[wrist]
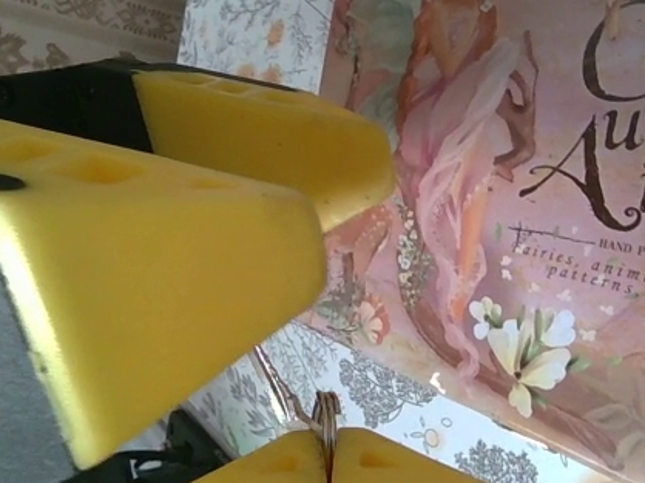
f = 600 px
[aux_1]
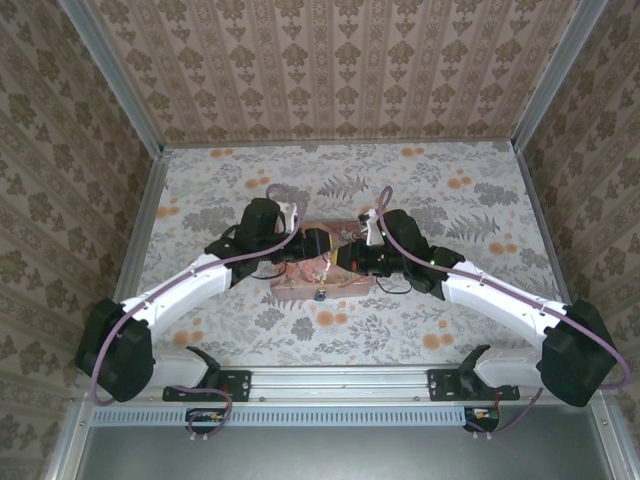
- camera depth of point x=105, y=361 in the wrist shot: 6.7 cm
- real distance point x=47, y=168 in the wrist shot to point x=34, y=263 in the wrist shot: 1.7 cm
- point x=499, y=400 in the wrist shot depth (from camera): 18.0 cm
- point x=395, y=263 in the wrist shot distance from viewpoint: 21.7 cm
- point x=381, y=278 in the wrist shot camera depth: 22.2 cm
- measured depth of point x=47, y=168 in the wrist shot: 7.4 cm
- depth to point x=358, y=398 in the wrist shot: 35.5 cm
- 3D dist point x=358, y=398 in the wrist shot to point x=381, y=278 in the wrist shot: 15.5 cm
